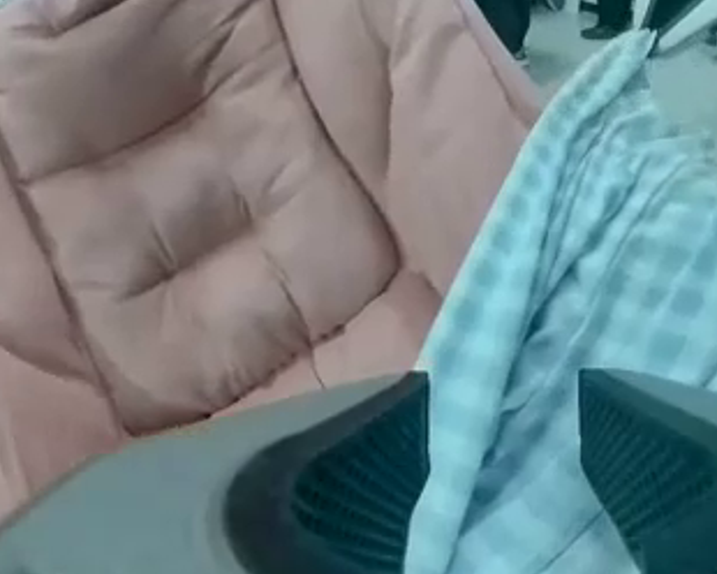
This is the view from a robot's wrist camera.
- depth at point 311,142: 36 cm
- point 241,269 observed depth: 39 cm
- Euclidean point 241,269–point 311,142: 15 cm
